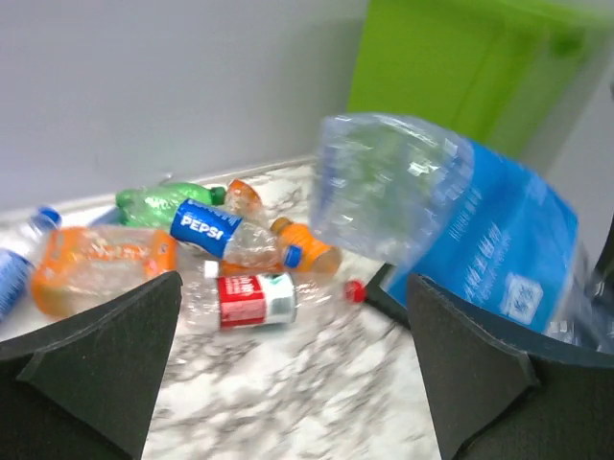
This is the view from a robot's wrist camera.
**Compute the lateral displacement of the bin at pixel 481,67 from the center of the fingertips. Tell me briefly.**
0.218 metres to the right.

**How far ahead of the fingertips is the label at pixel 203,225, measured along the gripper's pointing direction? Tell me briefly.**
The label at pixel 203,225: 0.225 metres.

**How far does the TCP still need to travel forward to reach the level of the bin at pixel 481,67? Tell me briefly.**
That'd be 0.371 metres.

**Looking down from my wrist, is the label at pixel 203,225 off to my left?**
yes

